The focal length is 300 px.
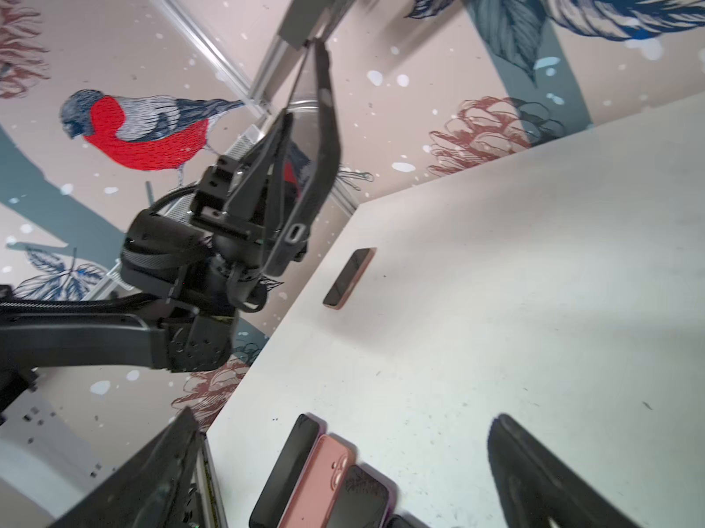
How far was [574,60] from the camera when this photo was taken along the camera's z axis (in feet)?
1.32

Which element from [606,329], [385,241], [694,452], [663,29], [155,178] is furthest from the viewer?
[155,178]

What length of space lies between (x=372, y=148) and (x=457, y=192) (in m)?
0.27

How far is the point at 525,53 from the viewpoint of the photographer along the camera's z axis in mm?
427

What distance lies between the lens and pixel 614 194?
341 millimetres

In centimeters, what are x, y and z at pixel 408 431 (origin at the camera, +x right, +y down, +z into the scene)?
(6.2, 17.5, 33.6)

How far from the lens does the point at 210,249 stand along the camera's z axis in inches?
11.32

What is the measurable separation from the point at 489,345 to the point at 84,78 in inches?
36.59

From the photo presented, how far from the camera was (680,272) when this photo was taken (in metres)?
0.26

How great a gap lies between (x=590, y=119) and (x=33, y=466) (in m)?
0.80

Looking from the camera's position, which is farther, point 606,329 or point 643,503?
point 606,329

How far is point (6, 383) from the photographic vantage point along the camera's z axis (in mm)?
290

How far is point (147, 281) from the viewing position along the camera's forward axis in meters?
0.28

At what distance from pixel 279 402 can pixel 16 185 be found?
67.1 centimetres

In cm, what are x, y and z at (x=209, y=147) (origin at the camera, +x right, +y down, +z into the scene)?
(-37.6, -28.9, 76.7)

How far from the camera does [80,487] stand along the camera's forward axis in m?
0.33

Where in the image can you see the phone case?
(305, 131)

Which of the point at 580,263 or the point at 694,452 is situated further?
the point at 580,263
